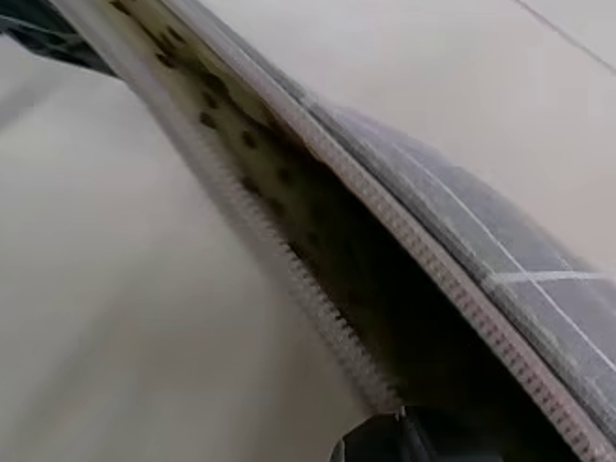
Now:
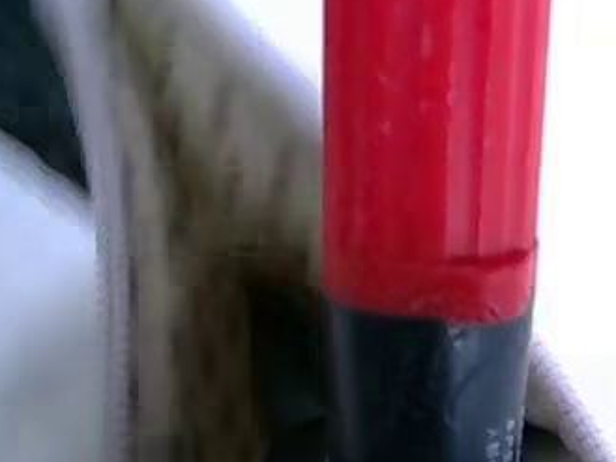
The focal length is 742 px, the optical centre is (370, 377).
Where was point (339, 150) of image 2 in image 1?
moved
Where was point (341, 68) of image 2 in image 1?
moved
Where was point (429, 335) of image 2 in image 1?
moved
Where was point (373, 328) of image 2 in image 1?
moved
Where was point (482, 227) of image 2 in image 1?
moved
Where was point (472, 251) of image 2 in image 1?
moved
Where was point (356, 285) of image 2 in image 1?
moved
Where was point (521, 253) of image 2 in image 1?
moved
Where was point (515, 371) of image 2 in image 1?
moved
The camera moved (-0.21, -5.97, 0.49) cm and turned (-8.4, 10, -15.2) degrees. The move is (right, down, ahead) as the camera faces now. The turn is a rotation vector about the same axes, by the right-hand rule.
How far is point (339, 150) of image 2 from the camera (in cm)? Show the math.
Same point in image 1: it moved, so can't triangulate
Estimated depth ≈ 6.2 cm
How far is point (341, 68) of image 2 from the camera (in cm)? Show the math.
Same point in image 1: it moved, so can't triangulate
Estimated depth ≈ 6.1 cm
